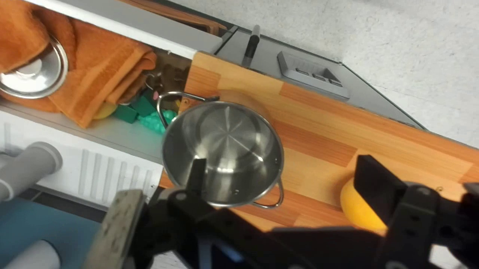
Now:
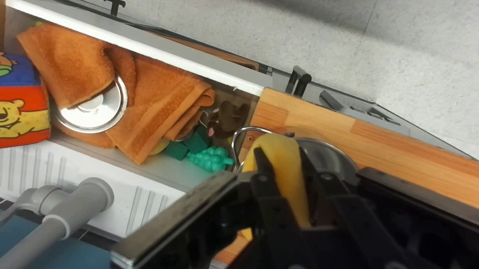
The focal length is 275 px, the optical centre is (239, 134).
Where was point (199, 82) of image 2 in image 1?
[138, 45]
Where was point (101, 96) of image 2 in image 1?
[39, 60]
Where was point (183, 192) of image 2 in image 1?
[129, 154]
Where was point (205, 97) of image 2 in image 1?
[146, 60]
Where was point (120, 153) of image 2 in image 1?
[66, 117]
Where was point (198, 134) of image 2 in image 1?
[145, 98]
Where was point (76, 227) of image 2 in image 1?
[21, 188]
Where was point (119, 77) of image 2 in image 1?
[56, 41]
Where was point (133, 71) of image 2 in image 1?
[71, 34]
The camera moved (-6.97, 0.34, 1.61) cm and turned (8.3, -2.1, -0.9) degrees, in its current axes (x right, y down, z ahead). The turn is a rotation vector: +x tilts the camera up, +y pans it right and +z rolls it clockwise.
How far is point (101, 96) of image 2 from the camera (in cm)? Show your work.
In image 1: (39, 60)
Lens distortion: small
Corrected for the turn = (39, 60) rotated by (-8.3, 2.1, 0.9) degrees = (60, 100)
Disparity in x = 60 − 101 = -41 px
Pixels from centre = 60 − 239 = -179 px
Depth = (focal length × move right − pixels from centre × move ahead) / disparity = (275 × (-6.97) − (-179) × 1.61) / (-41) = (-1916.75 − (-288.19)) / (-41) = -1628.56 / (-41) = 39.7 cm
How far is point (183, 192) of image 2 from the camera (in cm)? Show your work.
In image 1: (129, 154)
Lens distortion: small
Corrected for the turn = (129, 154) rotated by (-8.3, 2.1, 0.9) degrees = (138, 193)
Disparity in x = 138 − 183 = -45 px
Pixels from centre = 138 − 239 = -101 px
Depth = (focal length × move right − pixels from centre × move ahead) / disparity = (275 × (-6.97) − (-101) × 1.61) / (-45) = (-1916.75 − (-162.61)) / (-45) = -1754.14 / (-45) = 39.0 cm
